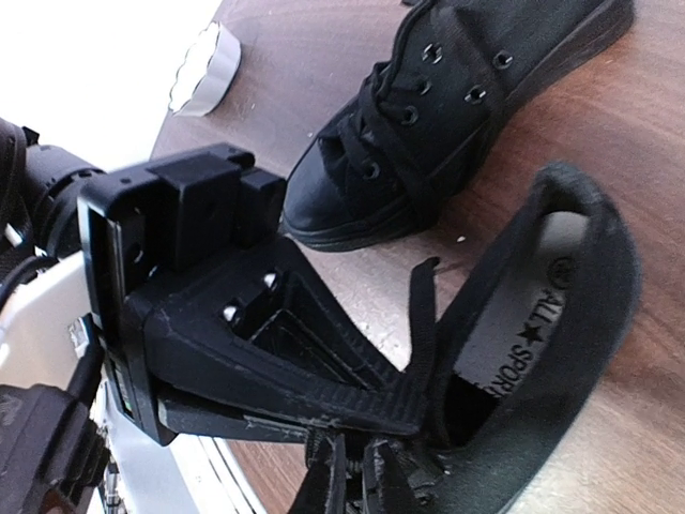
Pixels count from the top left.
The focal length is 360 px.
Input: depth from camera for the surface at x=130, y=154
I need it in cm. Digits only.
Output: 65.2
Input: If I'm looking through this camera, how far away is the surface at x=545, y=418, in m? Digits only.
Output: 0.100
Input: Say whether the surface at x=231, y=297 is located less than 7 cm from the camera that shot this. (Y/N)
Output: N
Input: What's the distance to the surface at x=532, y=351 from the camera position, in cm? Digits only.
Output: 12.9
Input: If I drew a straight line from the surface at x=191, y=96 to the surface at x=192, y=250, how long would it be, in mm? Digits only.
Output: 384
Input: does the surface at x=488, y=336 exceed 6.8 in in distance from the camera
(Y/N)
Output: N
